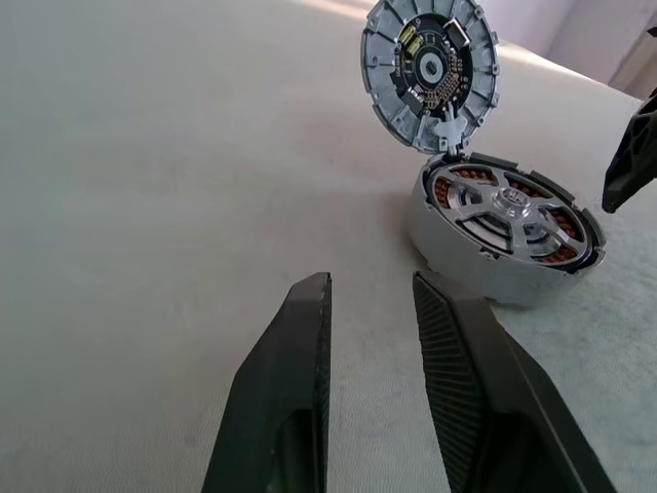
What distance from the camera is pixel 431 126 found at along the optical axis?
0.702ft

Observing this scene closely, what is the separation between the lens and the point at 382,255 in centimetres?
20.3

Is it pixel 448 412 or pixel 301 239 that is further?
pixel 301 239

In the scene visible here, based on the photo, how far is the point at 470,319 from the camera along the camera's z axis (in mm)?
72

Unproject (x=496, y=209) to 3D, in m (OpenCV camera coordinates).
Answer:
(0.080, -0.018, 0.195)

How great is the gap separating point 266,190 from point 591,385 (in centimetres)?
17.9

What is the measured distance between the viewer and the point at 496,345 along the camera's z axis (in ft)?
0.220

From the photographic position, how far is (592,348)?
190 mm

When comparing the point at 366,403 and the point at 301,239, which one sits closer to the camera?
the point at 366,403

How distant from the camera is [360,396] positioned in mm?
141

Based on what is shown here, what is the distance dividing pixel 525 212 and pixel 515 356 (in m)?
0.152

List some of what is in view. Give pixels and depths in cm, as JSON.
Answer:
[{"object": "lid", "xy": [431, 69], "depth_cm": 21.0}, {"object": "spoked rotor", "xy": [510, 213], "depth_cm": 19.4}]

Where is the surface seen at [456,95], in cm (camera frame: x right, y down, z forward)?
(6.9, -8.3, 21.9)

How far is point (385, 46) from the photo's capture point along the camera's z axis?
197mm

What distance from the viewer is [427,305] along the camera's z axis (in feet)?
0.288

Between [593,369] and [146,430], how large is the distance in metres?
0.184

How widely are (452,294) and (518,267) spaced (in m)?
0.106

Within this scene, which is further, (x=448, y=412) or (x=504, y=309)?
(x=504, y=309)
